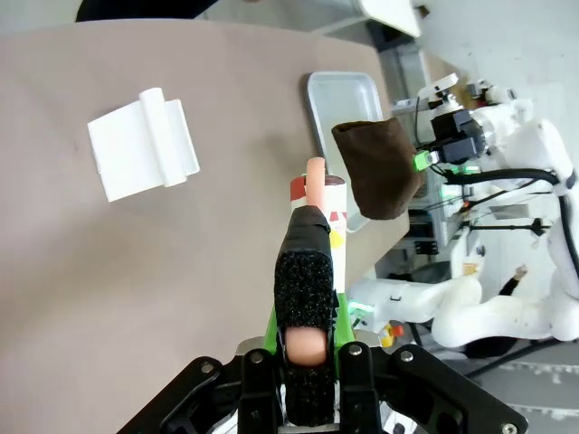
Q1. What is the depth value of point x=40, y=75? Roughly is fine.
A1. The camera is 27 cm from point x=40, y=75.

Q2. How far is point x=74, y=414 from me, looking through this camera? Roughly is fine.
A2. About 30 cm.

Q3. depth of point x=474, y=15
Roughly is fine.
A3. 285 cm, roughly.

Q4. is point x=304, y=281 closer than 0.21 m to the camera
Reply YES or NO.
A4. YES.

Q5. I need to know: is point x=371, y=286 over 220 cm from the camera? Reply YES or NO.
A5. NO.

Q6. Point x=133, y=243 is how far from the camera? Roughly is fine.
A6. The depth is 38 cm.

